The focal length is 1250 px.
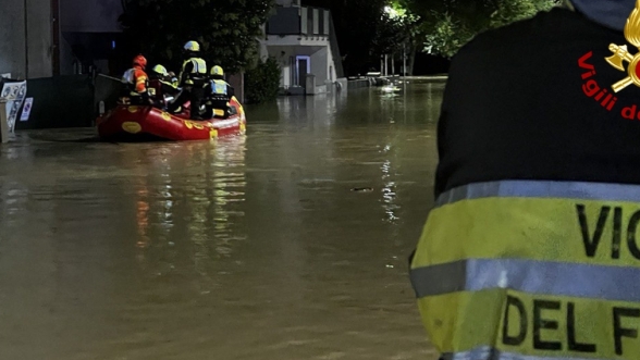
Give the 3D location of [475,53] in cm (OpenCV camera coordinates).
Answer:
(29, -23, 231)

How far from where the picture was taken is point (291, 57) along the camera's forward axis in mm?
55075

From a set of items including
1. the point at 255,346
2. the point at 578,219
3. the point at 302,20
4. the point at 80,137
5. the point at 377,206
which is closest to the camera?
the point at 578,219

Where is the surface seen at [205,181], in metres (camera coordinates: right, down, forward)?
(-1.62, 0.02, 17.66)

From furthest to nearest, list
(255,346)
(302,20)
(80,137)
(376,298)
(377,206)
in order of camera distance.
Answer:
1. (302,20)
2. (80,137)
3. (377,206)
4. (376,298)
5. (255,346)

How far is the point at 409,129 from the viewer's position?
2952 centimetres

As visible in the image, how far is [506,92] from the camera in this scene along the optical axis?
7.38 feet

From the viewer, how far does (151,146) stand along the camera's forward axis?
24.1m

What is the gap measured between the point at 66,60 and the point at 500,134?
37.0 m

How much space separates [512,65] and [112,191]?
14.4 meters

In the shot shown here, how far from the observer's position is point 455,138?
2.32 metres

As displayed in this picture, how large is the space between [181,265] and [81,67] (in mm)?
29761

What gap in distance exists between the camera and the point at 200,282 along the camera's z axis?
1002 cm

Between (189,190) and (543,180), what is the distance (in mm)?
14355

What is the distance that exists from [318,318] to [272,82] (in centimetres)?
3852

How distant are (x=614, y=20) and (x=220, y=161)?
61.9ft

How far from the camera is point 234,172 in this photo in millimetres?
19019

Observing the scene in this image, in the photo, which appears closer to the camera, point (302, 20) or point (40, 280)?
point (40, 280)

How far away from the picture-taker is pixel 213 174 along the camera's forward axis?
1866 centimetres

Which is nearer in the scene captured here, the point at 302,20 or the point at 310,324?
the point at 310,324

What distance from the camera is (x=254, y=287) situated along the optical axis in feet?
32.2

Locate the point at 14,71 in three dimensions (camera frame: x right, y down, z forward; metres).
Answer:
(-8.06, -2.87, 33.10)

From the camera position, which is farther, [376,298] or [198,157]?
[198,157]
